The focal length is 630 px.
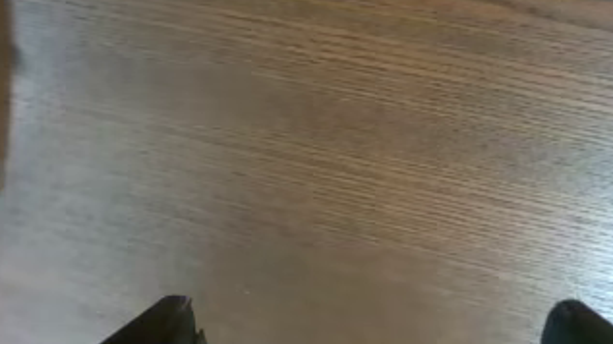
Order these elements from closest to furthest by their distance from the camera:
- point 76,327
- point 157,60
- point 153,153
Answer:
point 157,60 < point 153,153 < point 76,327

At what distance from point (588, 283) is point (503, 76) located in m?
0.09

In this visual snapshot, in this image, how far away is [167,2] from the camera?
23.1 cm

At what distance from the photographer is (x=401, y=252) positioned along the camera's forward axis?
0.25 metres

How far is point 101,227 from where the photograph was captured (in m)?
0.30

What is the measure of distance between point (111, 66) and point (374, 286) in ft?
0.46

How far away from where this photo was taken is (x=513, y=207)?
0.23 m

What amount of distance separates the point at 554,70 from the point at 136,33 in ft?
0.51

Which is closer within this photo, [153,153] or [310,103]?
[310,103]

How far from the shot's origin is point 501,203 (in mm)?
230

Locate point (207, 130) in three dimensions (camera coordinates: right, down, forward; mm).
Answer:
(-38, -17, 254)

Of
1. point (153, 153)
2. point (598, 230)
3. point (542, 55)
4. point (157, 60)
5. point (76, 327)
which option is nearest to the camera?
point (542, 55)

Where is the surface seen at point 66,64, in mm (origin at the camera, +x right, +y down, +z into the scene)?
(-96, -44, 259)

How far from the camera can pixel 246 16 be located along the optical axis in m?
0.22

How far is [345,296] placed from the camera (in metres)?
0.27

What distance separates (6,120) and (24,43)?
4.1cm

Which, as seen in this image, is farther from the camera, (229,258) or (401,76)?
(229,258)

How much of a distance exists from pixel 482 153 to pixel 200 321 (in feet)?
0.53

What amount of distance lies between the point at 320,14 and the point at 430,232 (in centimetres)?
9.5

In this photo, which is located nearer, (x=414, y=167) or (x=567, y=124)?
(x=567, y=124)

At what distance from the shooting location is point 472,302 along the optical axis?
25.6 cm

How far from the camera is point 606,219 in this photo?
0.722ft

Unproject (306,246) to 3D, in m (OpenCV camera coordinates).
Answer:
(0.001, 0.030, 0.268)
